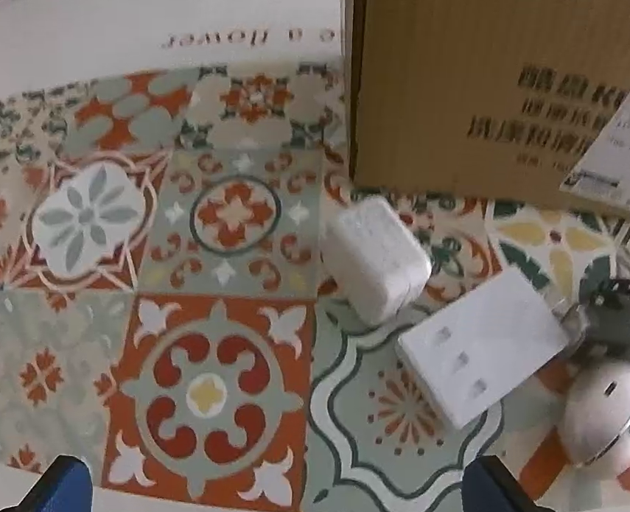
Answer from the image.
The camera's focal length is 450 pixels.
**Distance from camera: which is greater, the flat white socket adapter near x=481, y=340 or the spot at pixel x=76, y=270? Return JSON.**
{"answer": "spot at pixel x=76, y=270"}

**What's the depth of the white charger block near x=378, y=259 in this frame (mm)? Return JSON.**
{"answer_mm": 178}

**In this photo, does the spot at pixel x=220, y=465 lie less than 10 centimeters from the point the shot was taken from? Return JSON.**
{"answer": false}

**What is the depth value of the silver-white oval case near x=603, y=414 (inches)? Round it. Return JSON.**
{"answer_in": 6}

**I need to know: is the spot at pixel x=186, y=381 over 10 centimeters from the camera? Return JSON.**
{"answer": true}

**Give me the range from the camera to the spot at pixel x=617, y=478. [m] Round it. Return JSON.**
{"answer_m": 0.17}

